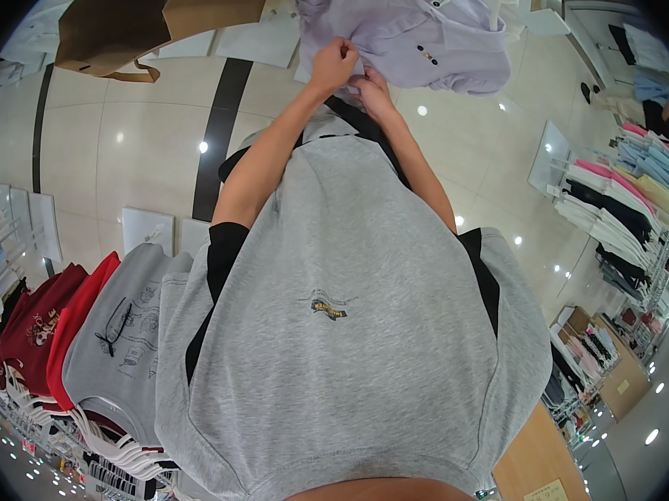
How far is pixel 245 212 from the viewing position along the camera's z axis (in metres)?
0.327

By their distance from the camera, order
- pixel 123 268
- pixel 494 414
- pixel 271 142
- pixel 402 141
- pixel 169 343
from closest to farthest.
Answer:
pixel 494 414 < pixel 169 343 < pixel 271 142 < pixel 402 141 < pixel 123 268

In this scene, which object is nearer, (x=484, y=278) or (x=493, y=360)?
(x=493, y=360)

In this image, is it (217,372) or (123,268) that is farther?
(123,268)

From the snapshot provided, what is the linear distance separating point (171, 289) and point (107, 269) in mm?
561

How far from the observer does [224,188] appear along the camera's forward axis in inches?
12.77

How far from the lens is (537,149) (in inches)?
58.06

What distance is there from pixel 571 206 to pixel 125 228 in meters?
3.091

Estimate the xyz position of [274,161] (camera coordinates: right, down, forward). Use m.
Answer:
(-0.087, -0.131, 0.352)

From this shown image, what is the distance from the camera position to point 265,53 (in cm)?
97.9

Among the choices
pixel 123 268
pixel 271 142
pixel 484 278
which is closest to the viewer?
pixel 484 278

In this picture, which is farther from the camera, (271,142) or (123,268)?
(123,268)

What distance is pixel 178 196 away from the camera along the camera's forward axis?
1.245 m

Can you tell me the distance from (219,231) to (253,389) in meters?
0.200

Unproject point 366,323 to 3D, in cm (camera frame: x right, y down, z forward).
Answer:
(2.5, 5.7, 19.5)

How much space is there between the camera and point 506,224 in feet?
5.706

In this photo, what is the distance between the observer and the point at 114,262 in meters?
0.611

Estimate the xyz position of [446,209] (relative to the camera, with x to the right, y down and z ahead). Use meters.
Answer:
(0.190, -0.071, 0.406)

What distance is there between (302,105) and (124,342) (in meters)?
0.685

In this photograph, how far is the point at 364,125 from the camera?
43.6cm

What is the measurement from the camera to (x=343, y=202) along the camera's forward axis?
12.76 inches

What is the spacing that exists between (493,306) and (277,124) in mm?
365

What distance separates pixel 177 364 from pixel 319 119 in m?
0.452
